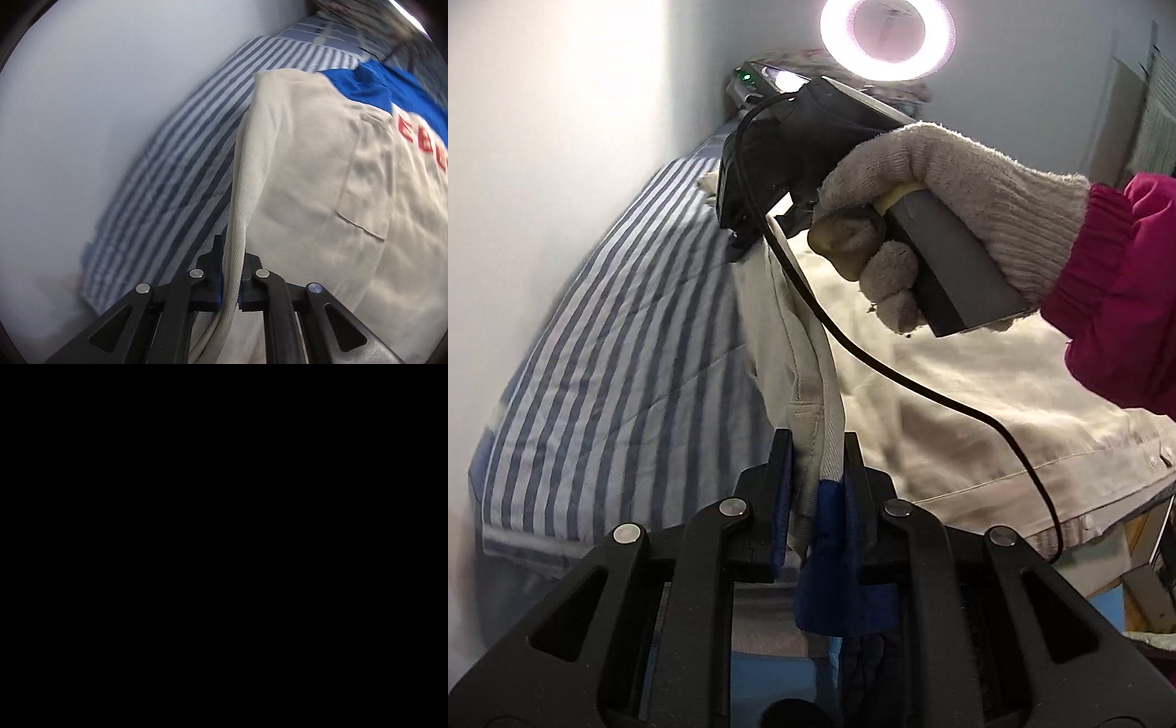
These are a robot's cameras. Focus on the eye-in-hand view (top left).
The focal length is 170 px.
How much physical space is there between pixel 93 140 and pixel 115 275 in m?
0.22

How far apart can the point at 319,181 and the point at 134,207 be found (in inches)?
9.81

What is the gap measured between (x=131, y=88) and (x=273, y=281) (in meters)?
0.33

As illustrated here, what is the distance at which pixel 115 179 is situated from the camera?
0.27 meters

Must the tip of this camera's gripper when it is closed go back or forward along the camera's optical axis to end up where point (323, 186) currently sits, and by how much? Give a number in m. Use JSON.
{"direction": "forward", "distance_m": 0.029}

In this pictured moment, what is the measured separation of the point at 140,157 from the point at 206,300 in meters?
0.26

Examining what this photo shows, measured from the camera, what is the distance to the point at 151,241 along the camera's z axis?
0.710 ft

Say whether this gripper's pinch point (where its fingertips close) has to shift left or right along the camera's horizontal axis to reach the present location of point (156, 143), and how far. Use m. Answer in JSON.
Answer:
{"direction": "left", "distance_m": 0.112}

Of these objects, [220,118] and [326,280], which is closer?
[326,280]

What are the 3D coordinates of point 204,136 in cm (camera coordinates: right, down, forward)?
(-2.9, -8.6, 24.9)

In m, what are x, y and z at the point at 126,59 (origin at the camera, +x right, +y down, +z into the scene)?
(-0.159, -0.221, 0.187)

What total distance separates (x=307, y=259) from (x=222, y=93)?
11.05 inches

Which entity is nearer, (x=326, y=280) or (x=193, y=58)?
(x=326, y=280)

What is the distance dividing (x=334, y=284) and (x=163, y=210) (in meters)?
0.23

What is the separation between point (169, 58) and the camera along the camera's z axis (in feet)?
0.81

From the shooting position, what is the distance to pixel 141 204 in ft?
0.78

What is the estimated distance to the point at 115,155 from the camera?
10.66 inches

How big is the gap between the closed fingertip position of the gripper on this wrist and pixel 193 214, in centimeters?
9.7

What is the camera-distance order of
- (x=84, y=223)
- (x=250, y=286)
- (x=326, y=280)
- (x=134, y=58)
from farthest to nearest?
(x=84, y=223) > (x=134, y=58) > (x=326, y=280) > (x=250, y=286)

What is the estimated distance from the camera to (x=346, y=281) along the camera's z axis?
0.12 metres

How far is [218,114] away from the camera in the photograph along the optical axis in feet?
0.84

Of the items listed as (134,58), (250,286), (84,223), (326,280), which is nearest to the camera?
(250,286)

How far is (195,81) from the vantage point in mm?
328

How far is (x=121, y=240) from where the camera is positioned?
8.93 inches

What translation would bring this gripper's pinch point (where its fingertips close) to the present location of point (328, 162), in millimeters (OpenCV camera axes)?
(114, -71, 35)

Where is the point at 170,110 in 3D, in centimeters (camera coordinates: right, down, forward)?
(-10.9, -17.0, 31.4)

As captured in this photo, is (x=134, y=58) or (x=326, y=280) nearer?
(x=326, y=280)
